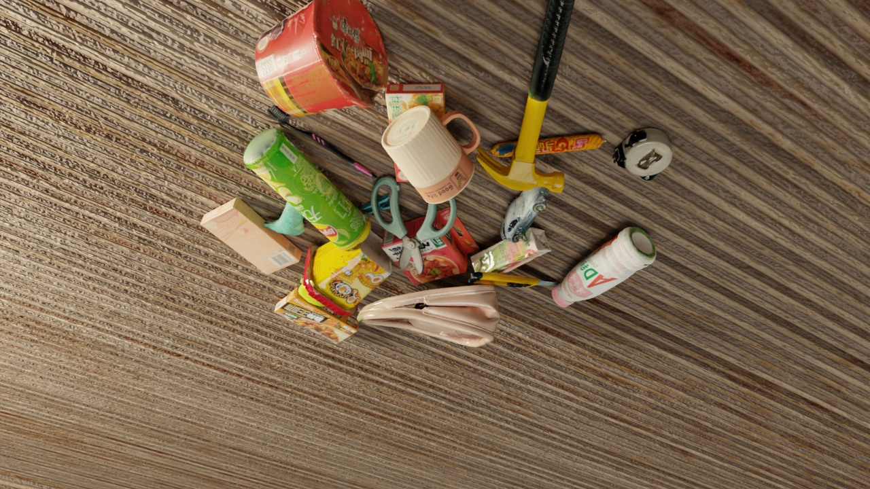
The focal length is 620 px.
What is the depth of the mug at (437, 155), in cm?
82.5
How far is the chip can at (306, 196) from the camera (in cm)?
94.2
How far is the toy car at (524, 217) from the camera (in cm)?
94.7
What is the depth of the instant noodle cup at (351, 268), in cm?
105.1
